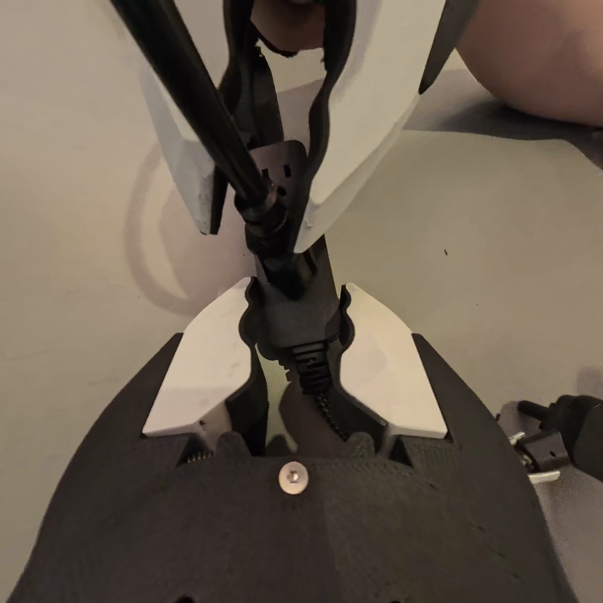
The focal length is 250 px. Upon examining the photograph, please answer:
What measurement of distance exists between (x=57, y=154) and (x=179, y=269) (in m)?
0.11

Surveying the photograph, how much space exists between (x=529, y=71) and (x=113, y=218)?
0.31 metres

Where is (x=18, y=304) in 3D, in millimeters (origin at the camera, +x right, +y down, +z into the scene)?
(-145, 2, 129)

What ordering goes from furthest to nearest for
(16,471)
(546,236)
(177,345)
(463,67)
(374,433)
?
1. (463,67)
2. (546,236)
3. (16,471)
4. (177,345)
5. (374,433)

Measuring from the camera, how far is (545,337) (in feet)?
0.56

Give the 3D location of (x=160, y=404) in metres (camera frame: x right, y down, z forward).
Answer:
(-0.038, 0.028, 0.068)

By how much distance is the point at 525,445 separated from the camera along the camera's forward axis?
0.12 m

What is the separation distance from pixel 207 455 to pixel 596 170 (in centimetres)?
37.2

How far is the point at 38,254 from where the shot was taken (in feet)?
0.45

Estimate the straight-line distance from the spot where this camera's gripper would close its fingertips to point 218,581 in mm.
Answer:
118

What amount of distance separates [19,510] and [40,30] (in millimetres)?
298

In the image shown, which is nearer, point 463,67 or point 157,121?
point 157,121

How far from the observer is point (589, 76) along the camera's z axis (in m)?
0.19

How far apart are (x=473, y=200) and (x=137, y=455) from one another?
24.9 centimetres

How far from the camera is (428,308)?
165 mm

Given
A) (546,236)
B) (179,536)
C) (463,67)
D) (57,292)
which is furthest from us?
(463,67)

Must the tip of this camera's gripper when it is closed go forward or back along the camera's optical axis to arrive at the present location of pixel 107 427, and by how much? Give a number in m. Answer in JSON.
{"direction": "back", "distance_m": 0.082}

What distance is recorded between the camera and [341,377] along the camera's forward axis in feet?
0.25

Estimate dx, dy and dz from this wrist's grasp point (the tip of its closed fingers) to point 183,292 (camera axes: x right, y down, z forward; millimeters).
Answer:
(-67, 3, 0)

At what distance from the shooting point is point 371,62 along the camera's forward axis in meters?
0.06

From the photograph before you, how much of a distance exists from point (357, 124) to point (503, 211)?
0.20m

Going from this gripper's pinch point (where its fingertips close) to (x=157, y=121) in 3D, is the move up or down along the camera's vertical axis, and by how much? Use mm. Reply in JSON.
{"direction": "up", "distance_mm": 38}

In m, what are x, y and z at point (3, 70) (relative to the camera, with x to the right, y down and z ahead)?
(-0.196, -0.152, 0.167)

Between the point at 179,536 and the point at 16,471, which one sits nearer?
the point at 179,536

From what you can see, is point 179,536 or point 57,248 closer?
point 179,536

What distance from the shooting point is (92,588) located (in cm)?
3.8

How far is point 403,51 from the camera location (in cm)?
6.4
